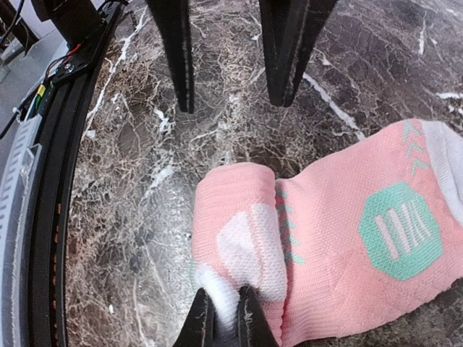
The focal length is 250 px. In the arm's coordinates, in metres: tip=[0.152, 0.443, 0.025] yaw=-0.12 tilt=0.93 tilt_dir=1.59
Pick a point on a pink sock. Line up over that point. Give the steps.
Pink sock: at (346, 245)
Where the gripper would land: (234, 297)
Gap right in the image ~ 0.053 m
Gap up in the image ~ 0.019 m
Image right, in the arm's axes = (cos(yaw), sin(yaw)) = (cos(-0.12), sin(-0.12)) = (0.993, -0.120)
Image up, in the arm's axes = (-sin(yaw), cos(yaw)) = (0.120, 0.993)
Move = gap right * image right + gap up * image up = 0.053 * (0.993, -0.120) + 0.019 * (0.120, 0.993) = (0.055, 0.013) m
Target = tip + move = (0.152, 0.443) + (0.055, 0.013) = (0.207, 0.456) m
Distance to move = sqrt(0.055**2 + 0.013**2) = 0.057 m
Already lined up (within 0.02 m)? 0.057 >= 0.02, so no
